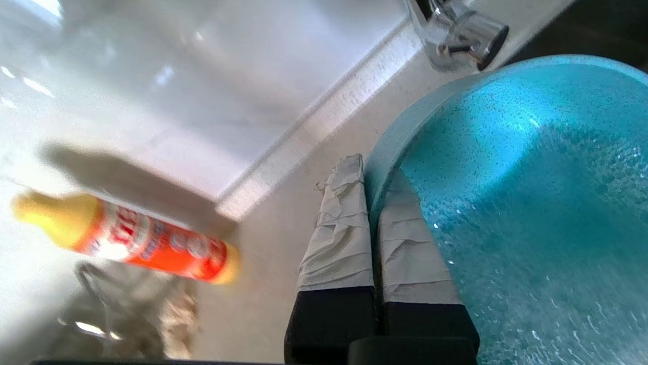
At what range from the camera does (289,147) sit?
18.18 inches

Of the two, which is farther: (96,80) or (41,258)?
(41,258)

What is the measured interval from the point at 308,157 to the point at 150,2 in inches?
9.31

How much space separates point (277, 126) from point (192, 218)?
183 millimetres

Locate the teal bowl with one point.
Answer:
[531, 202]

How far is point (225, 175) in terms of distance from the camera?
0.471 metres

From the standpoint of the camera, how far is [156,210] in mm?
475

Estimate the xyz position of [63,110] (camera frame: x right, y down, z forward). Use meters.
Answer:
(-0.264, -0.073, 0.361)

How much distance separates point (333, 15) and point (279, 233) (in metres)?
0.256

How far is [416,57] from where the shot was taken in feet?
1.384

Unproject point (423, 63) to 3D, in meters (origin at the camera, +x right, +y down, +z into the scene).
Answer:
(0.117, -0.140, 0.414)

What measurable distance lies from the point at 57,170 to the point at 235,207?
0.205 metres

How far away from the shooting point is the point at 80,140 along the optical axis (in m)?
0.386

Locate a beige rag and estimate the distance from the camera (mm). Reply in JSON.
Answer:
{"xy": [173, 311], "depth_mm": 488}

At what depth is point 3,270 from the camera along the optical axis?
45.4cm

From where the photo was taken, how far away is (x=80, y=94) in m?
0.356

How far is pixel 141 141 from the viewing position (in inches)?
16.16

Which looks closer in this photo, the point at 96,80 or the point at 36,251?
the point at 96,80
